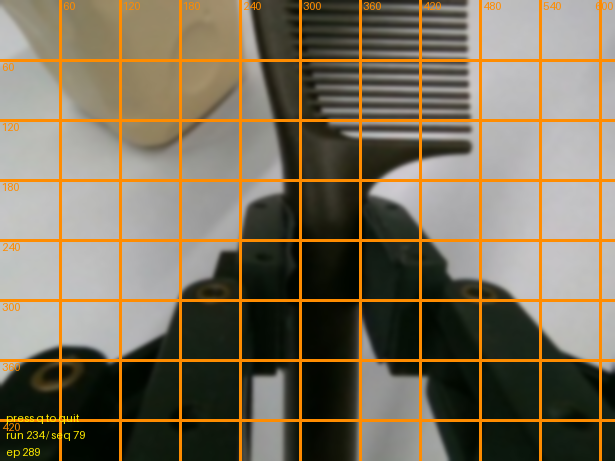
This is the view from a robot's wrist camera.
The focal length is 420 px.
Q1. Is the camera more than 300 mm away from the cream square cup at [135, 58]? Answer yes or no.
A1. No

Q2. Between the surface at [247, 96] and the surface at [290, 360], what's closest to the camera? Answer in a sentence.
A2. It looks like the surface at [290, 360] is nearer.

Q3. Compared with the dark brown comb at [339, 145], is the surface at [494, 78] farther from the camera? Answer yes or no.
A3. Yes

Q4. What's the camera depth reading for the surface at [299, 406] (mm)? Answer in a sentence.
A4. It's 98 mm away.

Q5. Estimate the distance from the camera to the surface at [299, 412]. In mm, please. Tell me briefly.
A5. Looks like 98 mm.

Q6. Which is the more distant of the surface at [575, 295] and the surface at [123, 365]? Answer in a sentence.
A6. The surface at [575, 295] is further.

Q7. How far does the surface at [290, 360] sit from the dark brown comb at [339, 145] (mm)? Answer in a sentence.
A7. I get 51 mm.

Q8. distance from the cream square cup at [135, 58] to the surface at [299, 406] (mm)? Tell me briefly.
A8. Looks like 143 mm.

